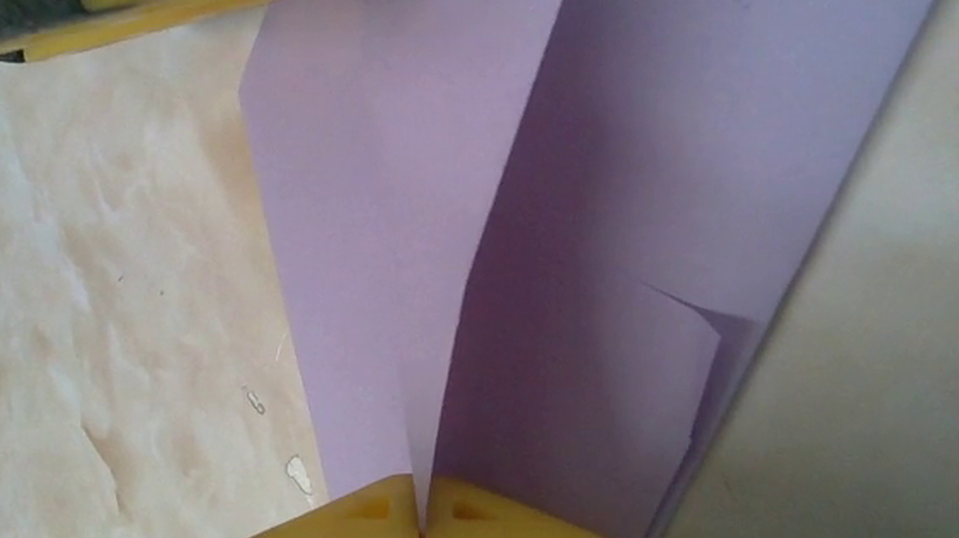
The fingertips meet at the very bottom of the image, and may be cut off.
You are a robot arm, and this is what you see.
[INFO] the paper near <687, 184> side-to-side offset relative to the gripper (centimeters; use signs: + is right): 3
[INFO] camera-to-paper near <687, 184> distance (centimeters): 8
